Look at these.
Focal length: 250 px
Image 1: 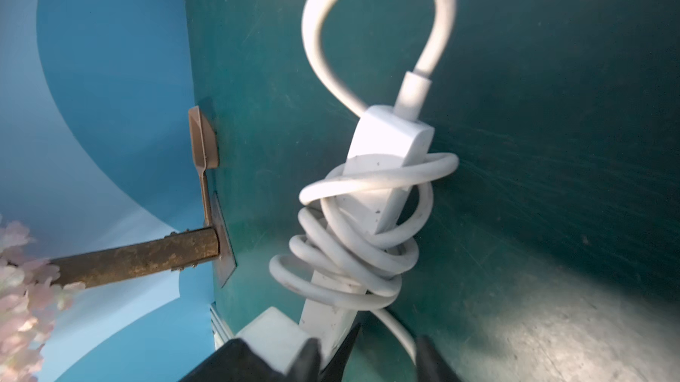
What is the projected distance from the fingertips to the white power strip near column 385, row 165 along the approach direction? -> roughly 39 millimetres
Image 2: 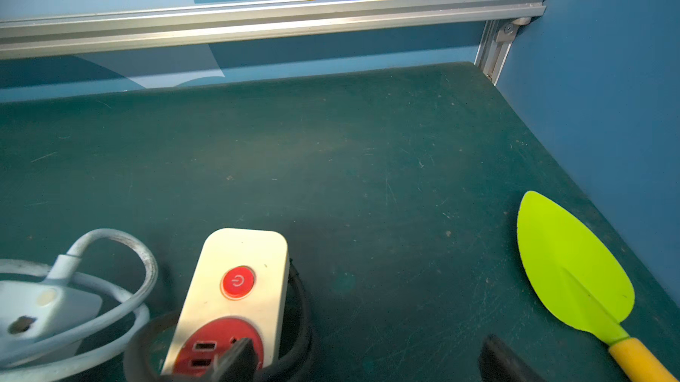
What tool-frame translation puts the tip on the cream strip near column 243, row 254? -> left 67 millimetres / up 6 millimetres / forward 54 millimetres
